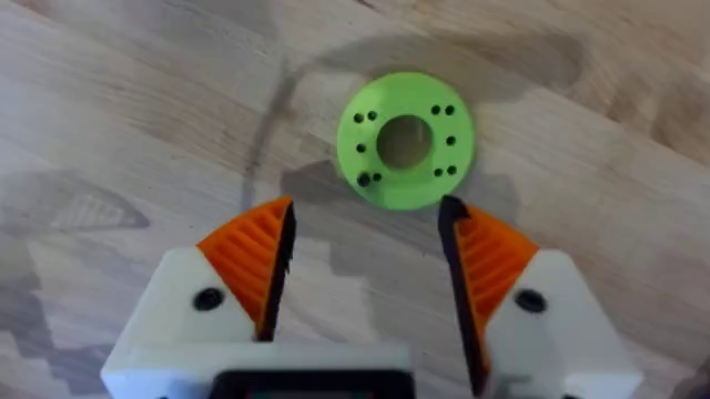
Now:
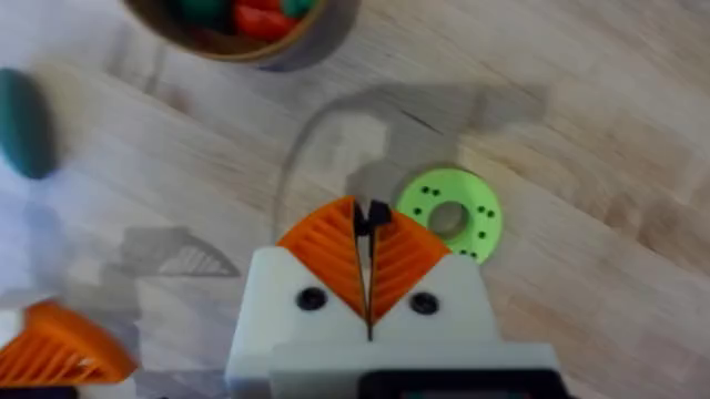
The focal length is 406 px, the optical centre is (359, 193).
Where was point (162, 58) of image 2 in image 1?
out of view
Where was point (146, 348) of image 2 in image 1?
[54, 322]
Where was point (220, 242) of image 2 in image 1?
[119, 184]
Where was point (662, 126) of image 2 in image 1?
out of view
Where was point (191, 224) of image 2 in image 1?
[79, 164]
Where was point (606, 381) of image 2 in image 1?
[614, 316]
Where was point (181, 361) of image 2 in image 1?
[99, 334]
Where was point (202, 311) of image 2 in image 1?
[113, 273]
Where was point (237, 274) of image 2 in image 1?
[147, 224]
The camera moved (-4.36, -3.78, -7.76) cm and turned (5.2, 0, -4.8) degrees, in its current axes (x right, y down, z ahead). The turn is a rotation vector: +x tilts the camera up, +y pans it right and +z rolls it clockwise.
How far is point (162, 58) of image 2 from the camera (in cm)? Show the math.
Same point in image 1: out of view, so can't triangulate
Estimated depth ~ 33.5 cm
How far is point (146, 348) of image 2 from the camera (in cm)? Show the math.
Same point in image 1: (54, 322)
Lens distortion: small
With the camera's turn undone = (54, 322) rotated by (-5.2, 0, 4.8) degrees = (33, 337)
Disparity in x = 33 - 146 = -113 px
Pixels from centre = 33 - 359 = -326 px
Depth = (focal length * move right - pixels from centre * move ahead) / disparity = (406 * (-4.36) - (-326) * (-7.76)) / (-113) = (-1770.16 - 2529.76) / (-113) = -4299.92 / (-113) = 38.1 cm
